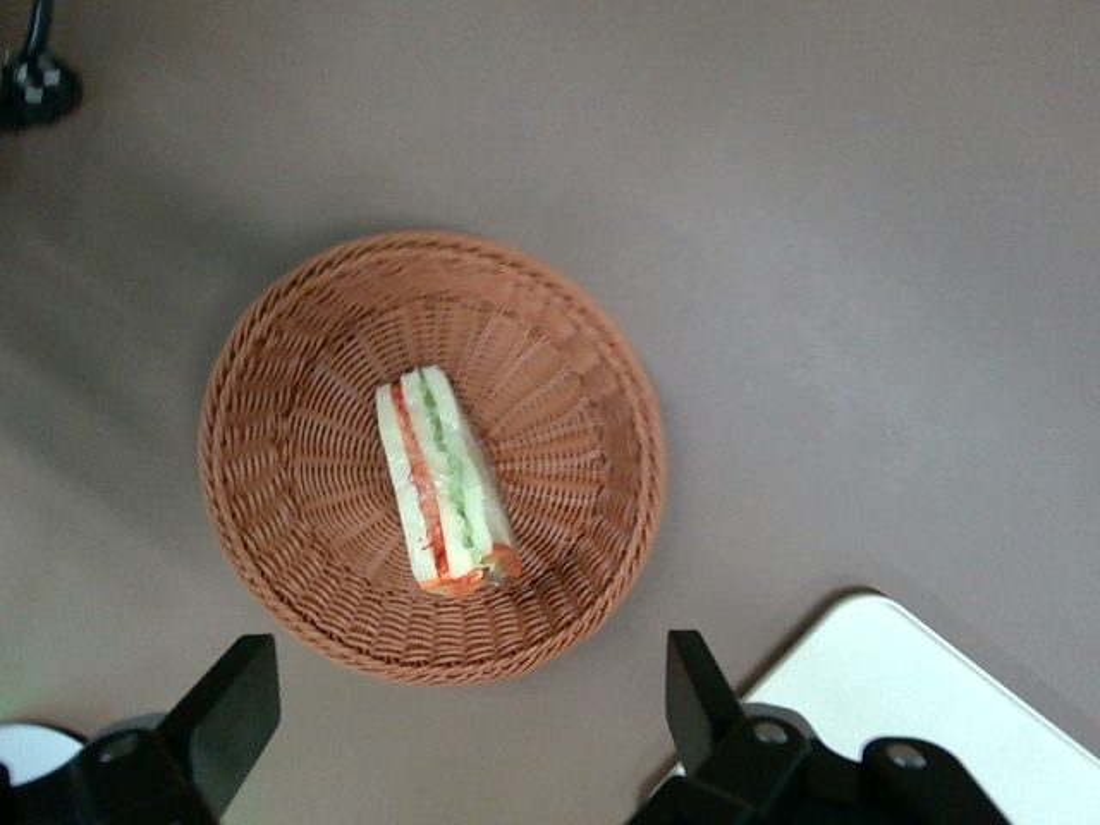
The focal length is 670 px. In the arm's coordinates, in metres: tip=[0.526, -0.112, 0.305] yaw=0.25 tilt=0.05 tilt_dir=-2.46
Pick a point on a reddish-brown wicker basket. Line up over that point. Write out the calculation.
Reddish-brown wicker basket: pixel (552, 385)
Where the gripper would land: (554, 419)
Gap right in the image ≈ -0.001 m
Gap up in the image ≈ 0.023 m
Image right, in the arm's axes = (cos(yaw), sin(yaw)) = (cos(0.25), sin(0.25)) = (0.969, 0.247)
Image up, in the arm's axes = (-sin(yaw), cos(yaw)) = (-0.247, 0.969)
Move = gap right × image right + gap up × image up = -0.001 × (0.969, 0.247) + 0.023 × (-0.247, 0.969) = (-0.007, 0.022) m
New position = tip + move = (0.526, -0.112) + (-0.007, 0.022) = (0.519, -0.090) m
Length of the move = √((-0.007)² + 0.022²) = 0.023 m
Lined up already (within 0.02 m)? 0.023 ≥ 0.02, so no
